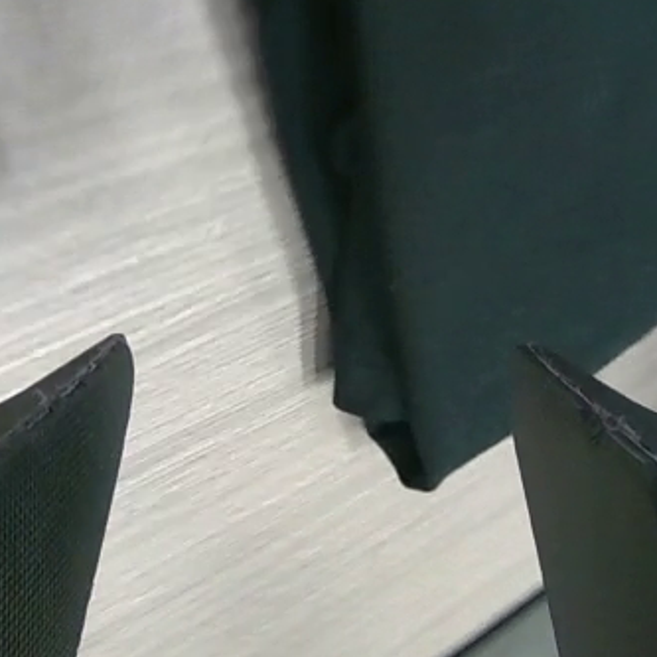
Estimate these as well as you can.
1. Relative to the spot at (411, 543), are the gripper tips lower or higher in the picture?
Higher.
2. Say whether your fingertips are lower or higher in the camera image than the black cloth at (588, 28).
Lower.
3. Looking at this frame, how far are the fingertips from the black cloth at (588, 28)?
About 5 inches.
